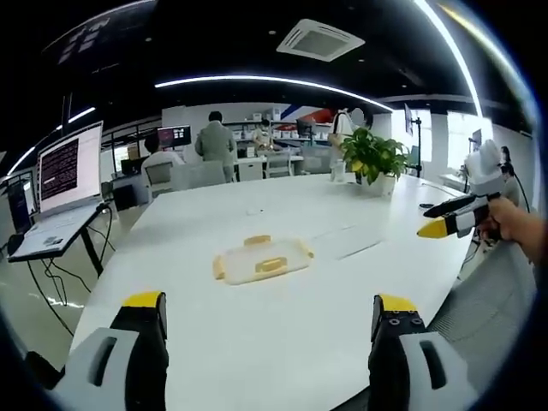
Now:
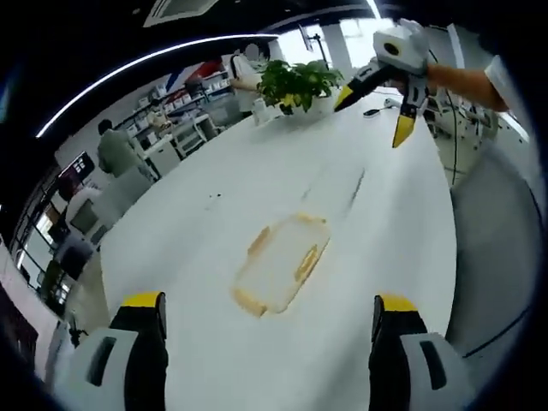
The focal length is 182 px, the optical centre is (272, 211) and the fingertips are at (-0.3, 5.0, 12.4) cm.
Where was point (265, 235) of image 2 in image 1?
[264, 240]
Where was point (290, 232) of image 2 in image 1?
[283, 249]
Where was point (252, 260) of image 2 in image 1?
[244, 250]
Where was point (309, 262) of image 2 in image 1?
[273, 266]
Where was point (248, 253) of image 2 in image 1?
[244, 244]
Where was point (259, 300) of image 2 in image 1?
[224, 268]
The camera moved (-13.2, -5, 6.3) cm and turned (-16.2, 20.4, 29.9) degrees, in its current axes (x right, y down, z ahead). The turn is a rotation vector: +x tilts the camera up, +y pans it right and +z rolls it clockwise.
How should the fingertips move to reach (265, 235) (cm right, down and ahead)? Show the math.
In image 1: (264, 240)
Lens distortion: small
Without the rotation = (264, 240) rotated by (16.2, -20.4, -29.9) degrees = (202, 208)
Shift in x = 202 - 265 = -63 px
Pixels from centre = 202 - 272 = -70 px
Depth = (focal length · move right - pixels from centre · move ahead) / shift = (182 · (-13.2) - (-70) · 6.3) / (-63) = (-2402.4 - (-441)) / (-63) = -1961.4 / (-63) = 31.1 cm
Right of the camera = (x - centre x) · depth / focal length = (265 - 272) · 31.1 / 182 = -1.2 cm
Down from the camera = (y - centre y) · depth / focal length = (235 - 211) · 31.1 / 182 = 4.1 cm
From the fingertips = (right, down, depth) - fingertips = (-1.2, 4.1, 31.1) - (-0.3, 5.0, 12.4) = (-0.9, -0.9, 18.7) cm
Between the fingers? no
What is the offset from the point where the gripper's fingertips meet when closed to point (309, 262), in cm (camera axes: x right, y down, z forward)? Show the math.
In image 1: (273, 266)
Lens distortion: small
Without the rotation = (273, 266) rotated by (16.2, -20.4, -29.9) degrees = (224, 225)
Shift in x = 224 - 309 = -85 px
Pixels from centre = 224 - 272 = -48 px
Depth = (focal length · move right - pixels from centre · move ahead) / shift = (182 · (-13.2) - (-48) · 6.3) / (-85) = (-2402.4 - (-302.4)) / (-85) = -2100 / (-85) = 24.7 cm
Right of the camera ≈ 5.3 cm
Down from the camera ≈ 7.2 cm
From the fingertips = (right, down, depth) - fingertips = (5.3, 7.2, 24.7) - (-0.3, 5.0, 12.4) = (5.6, 2.2, 12.3) cm
Between the fingers? no
